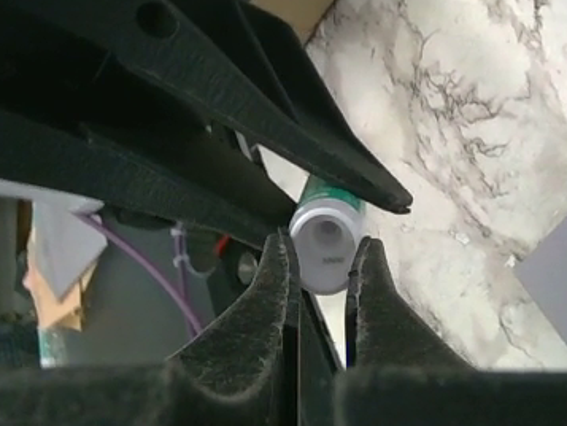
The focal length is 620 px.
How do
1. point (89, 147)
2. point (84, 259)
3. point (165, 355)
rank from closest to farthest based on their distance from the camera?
point (89, 147) → point (165, 355) → point (84, 259)

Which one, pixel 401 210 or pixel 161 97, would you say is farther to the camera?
pixel 161 97

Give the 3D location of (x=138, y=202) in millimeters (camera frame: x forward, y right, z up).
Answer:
(169, -37, 3)

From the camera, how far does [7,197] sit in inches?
129.28

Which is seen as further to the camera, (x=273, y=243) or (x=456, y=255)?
(x=456, y=255)

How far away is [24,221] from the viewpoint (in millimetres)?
3154

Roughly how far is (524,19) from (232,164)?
292 millimetres

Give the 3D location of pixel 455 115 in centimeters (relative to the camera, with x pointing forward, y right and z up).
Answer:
(43.9, 12.5, 7.1)

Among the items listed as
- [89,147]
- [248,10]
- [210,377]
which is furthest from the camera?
[248,10]

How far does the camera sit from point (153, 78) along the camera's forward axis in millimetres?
152

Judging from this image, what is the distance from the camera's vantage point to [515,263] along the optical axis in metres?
0.39

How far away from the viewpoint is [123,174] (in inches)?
6.47

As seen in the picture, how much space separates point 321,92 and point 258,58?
0.02 meters

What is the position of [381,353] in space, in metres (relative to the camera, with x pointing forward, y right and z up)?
(0.081, 0.013, -0.018)

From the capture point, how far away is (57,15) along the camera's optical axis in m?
0.14

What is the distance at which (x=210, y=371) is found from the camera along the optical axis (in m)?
0.08

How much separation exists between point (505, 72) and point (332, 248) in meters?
0.31

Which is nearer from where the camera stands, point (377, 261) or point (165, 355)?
point (377, 261)

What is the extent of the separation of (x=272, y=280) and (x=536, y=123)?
12.76 inches

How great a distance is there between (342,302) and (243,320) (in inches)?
16.75

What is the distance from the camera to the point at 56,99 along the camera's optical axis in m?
0.17

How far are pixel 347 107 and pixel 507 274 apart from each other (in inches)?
8.46

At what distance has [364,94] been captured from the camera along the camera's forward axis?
1.704 feet
